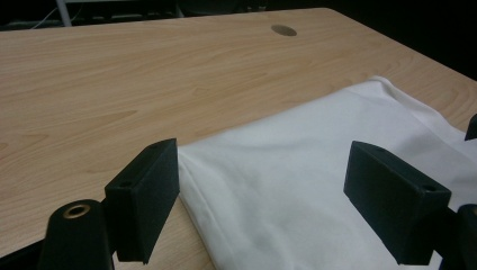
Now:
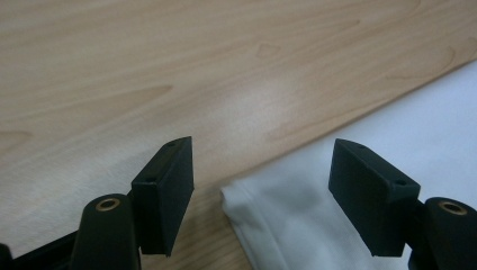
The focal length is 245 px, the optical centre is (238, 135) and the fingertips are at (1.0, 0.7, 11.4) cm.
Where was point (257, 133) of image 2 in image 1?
[189, 133]
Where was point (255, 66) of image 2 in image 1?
[192, 99]
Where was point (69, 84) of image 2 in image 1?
[73, 111]
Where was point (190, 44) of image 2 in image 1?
[150, 90]
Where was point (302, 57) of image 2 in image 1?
[223, 94]
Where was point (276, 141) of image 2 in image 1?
[201, 136]
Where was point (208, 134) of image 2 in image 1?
[158, 134]
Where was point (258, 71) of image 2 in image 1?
[193, 101]
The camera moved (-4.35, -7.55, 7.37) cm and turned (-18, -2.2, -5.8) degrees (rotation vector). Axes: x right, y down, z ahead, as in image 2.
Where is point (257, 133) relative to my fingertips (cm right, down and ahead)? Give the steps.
Match in image 1: (189, 133)
Lens distortion: small
Corrected for the turn = (189, 133) rotated by (18, 2.2, 5.8) degrees = (201, 49)
Disparity in y = 49 − 133 = -84 px
Pixels from centre = 49 − 135 = -86 px
Depth = (focal length × move down − pixels from centre × move ahead) ÷ disparity = (245 × (-7.55) − (-86) × 7.37) ÷ (-84) = (-1849.75 − (-633.82)) ÷ (-84) = -1215.93 ÷ (-84) = 14.5 cm
Right of the camera = (x − centre x) × depth ÷ focal length = (257 − 238) × 14.5 ÷ 245 = 1.1 cm
Down from the camera = (y − centre y) × depth ÷ focal length = (133 − 135) × 14.5 ÷ 245 = -0.1 cm
From the fingertips = (right, down, depth) − fingertips = (1.1, -0.1, 14.5) − (1.0, 0.7, 11.4) = (0.1, -0.8, 3.1) cm
Between the fingers? no
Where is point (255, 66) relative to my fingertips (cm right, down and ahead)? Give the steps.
Match in image 1: (192, 99)
Lens distortion: small
Corrected for the turn = (192, 99) rotated by (18, 2.2, 5.8) degrees = (206, 10)
Disparity in y = 10 − 66 = -56 px
Pixels from centre = 10 − 135 = -125 px
Depth = (focal length × move down − pixels from centre × move ahead) ÷ disparity = (245 × (-7.55) − (-125) × 7.37) ÷ (-56) = (-1849.75 − (-921.25)) ÷ (-56) = -928.5 ÷ (-56) = 16.6 cm
Right of the camera = (x − centre x) × depth ÷ focal length = (255 − 238) × 16.6 ÷ 245 = 1.2 cm
Down from the camera = (y − centre y) × depth ÷ focal length = (66 − 135) × 16.6 ÷ 245 = -4.7 cm
From the fingertips = (right, down, depth) − fingertips = (1.2, -4.7, 16.6) − (1.0, 0.7, 11.4) = (0.2, -5.4, 5.2) cm
Between the fingers? no
